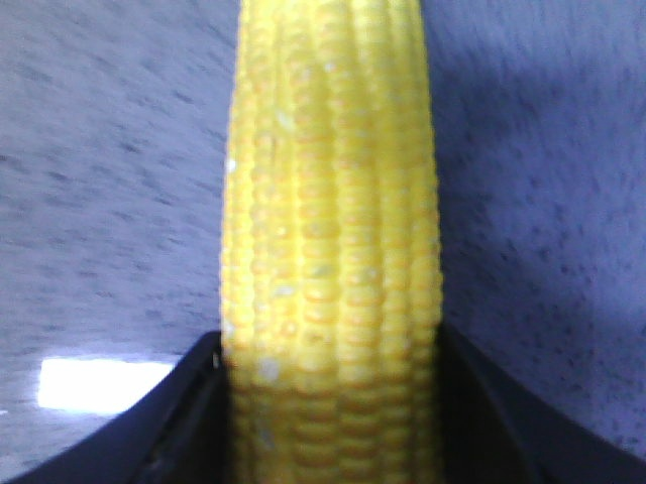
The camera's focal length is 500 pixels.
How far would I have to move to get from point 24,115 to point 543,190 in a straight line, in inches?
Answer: 7in
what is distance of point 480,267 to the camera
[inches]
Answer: 7in
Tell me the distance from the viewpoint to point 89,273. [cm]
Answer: 17cm
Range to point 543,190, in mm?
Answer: 171mm
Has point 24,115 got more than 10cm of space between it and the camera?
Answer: yes
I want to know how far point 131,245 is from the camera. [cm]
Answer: 17cm
